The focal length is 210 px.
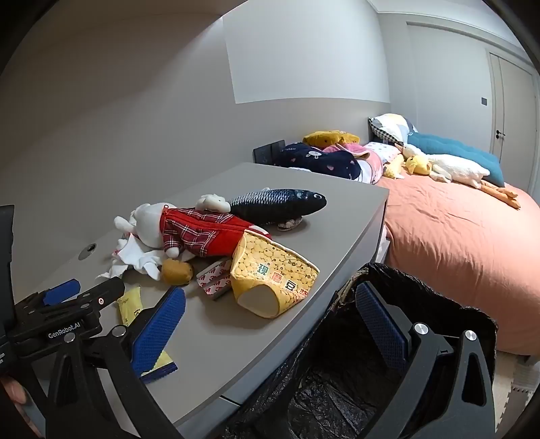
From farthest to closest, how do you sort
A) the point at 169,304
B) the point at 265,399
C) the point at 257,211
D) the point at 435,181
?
1. the point at 435,181
2. the point at 257,211
3. the point at 265,399
4. the point at 169,304

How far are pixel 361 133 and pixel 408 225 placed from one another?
105.1 centimetres

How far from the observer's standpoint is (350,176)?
0.634 m

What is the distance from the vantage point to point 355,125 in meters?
1.340

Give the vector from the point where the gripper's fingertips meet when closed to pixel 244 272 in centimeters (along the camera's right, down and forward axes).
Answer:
(-2.8, 1.0, 8.5)

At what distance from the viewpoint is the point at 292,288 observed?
0.227 metres

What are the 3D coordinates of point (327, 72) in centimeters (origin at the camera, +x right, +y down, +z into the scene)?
(32.9, -89.1, 92.0)

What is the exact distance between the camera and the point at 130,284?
0.892ft

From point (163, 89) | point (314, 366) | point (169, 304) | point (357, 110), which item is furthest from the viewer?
point (357, 110)

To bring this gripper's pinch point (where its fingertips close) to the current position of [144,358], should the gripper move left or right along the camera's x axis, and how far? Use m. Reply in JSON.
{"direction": "left", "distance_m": 0.055}

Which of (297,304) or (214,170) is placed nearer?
(297,304)

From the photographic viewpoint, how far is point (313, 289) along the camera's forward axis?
0.236 metres

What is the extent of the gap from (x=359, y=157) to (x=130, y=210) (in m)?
0.931

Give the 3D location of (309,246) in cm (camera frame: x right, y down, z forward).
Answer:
(5.8, 2.8, 30.3)

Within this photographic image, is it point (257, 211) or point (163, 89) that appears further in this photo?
point (163, 89)

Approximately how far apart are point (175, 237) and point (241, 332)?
6.83 inches

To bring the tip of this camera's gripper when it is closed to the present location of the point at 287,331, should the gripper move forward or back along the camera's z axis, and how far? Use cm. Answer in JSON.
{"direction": "forward", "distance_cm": 7.7}

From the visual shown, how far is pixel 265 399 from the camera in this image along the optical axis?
0.186 metres

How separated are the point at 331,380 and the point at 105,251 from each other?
579mm

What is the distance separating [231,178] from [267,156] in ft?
0.804

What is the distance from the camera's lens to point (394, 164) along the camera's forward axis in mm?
1230

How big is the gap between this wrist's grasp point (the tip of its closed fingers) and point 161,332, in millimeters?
74

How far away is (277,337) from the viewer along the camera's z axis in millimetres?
194

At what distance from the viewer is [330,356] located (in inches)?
14.27

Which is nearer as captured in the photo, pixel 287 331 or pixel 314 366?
pixel 287 331

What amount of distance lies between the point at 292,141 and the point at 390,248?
63.0cm

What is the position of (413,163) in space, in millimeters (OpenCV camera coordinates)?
(1013, -453, 1160)
